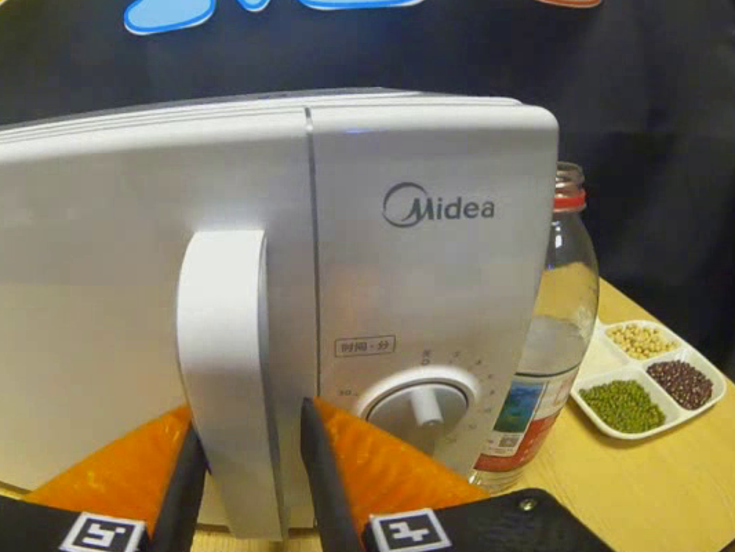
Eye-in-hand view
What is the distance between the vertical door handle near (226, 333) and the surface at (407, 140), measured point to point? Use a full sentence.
The direct distance between the vertical door handle near (226, 333) and the surface at (407, 140) works out to 6.7cm.
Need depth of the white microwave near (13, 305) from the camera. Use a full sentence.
The distance from the camera to the white microwave near (13, 305) is 11.1cm.
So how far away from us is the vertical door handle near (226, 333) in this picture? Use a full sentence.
The vertical door handle near (226, 333) appears at a camera distance of 9.9cm.
